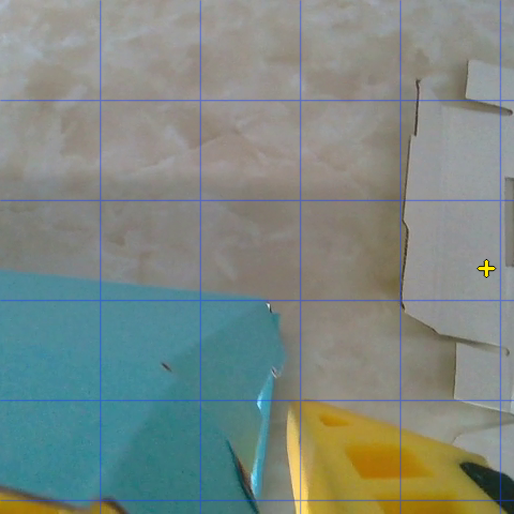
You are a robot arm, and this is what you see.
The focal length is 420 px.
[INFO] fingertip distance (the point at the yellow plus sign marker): 17.6 cm.
